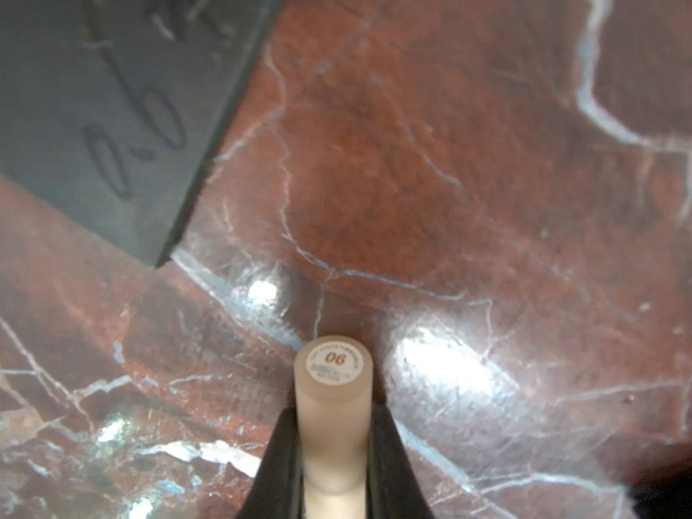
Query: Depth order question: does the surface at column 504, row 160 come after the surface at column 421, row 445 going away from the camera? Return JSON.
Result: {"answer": false}
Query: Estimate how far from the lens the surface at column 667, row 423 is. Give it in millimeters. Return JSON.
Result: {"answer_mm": 93}
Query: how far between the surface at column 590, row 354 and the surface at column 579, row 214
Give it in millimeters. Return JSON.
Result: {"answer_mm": 40}
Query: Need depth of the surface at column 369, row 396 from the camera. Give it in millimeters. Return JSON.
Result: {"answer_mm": 76}
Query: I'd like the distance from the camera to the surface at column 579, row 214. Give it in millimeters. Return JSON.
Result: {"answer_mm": 70}
